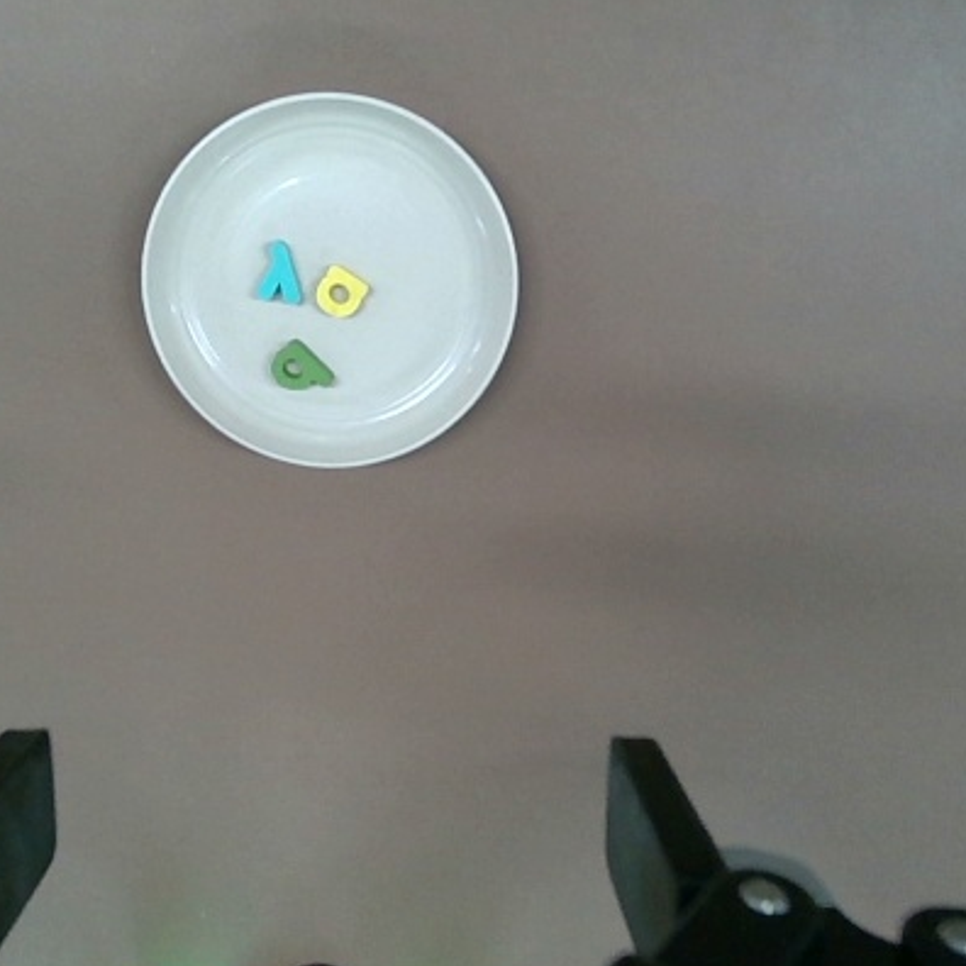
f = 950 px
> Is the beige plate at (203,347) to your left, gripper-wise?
Yes.
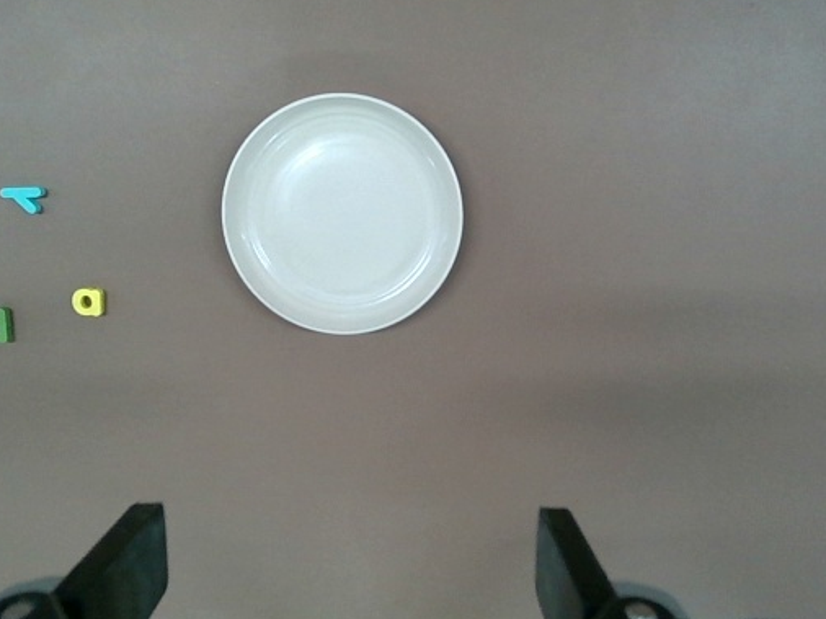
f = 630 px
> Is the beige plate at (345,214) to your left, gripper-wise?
Yes.
